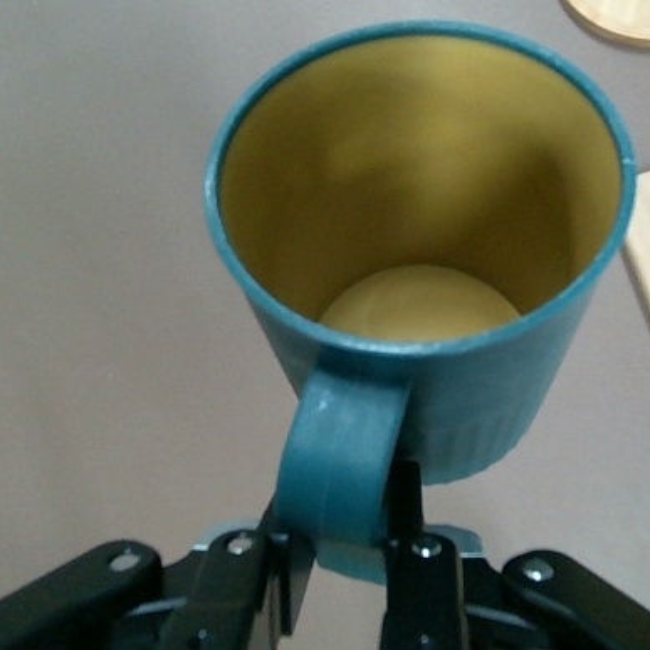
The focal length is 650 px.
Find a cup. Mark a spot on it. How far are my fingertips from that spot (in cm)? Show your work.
Where the fingertips would meet: pixel (352, 522), depth: about 16.4 cm
Cup: pixel (419, 185), depth: about 18.5 cm
Forward = object depth - fingertip depth = 18.5 - 16.4 = 2.1 cm
Right of the fingertips: about 1.8 cm
Down from the fingertips: about -8.8 cm
Straight-line distance = sqrt(forward^2 + right^2 + down^2) = sqrt(2.1^2 + 1.8^2 + (-8.8)^2) = 9.2 cm
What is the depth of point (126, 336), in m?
0.449
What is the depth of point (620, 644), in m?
0.092
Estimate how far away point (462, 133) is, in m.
0.167
